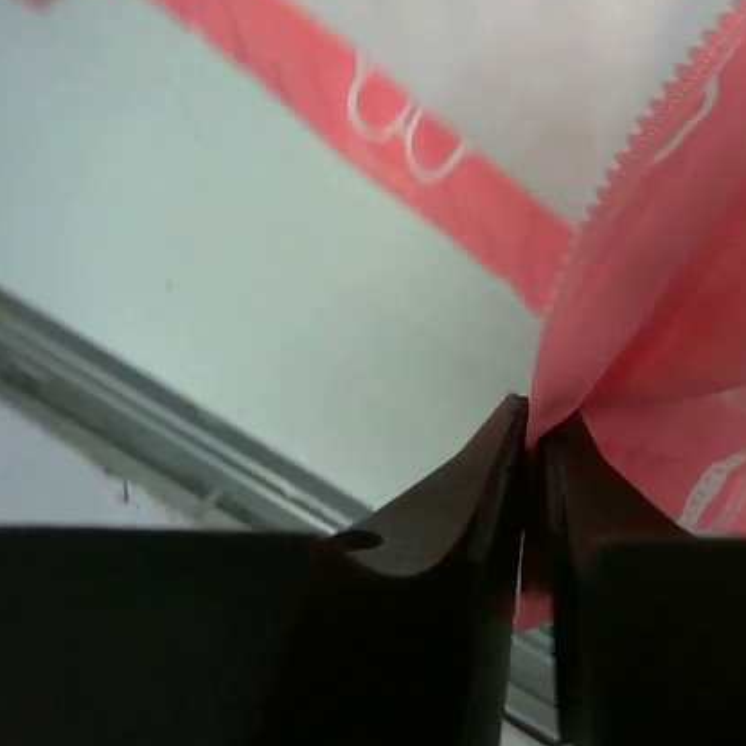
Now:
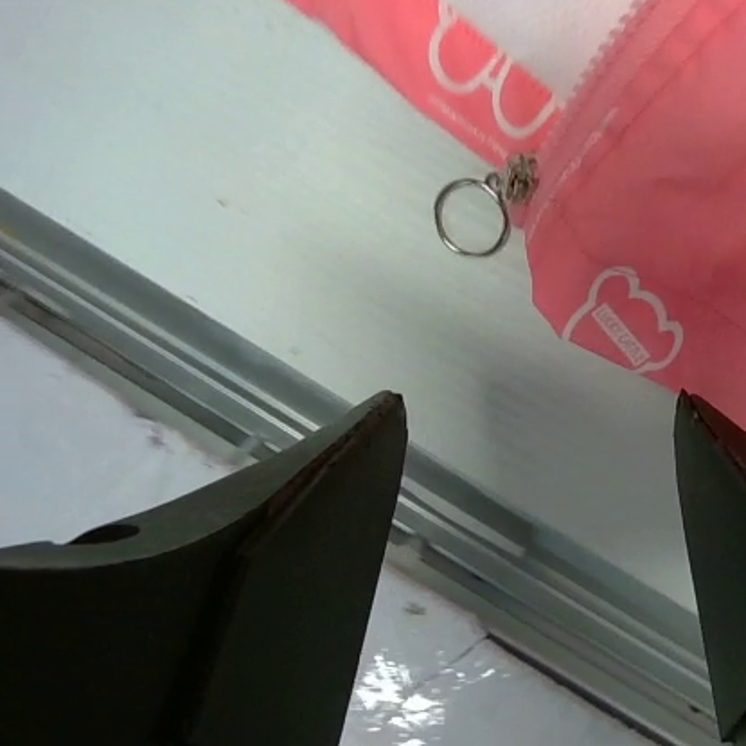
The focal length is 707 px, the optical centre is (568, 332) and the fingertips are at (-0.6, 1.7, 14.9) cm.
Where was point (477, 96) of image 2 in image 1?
[391, 143]
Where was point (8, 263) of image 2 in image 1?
out of view
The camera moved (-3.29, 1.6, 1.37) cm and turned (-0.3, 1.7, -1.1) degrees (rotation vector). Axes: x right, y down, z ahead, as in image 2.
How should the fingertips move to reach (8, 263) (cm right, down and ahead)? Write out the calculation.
Same point in image 1: out of view, so can't triangulate
Estimated depth ≈ 21.8 cm
Right of the camera ≈ -17.6 cm
Down from the camera ≈ -2.2 cm
From the fingertips = (right, down, depth) − fingertips = (-17.6, -2.2, 21.8) − (-0.6, 1.7, 14.9) = (-17.0, -3.9, 6.9) cm
Would closing now pinch that exact spot? no
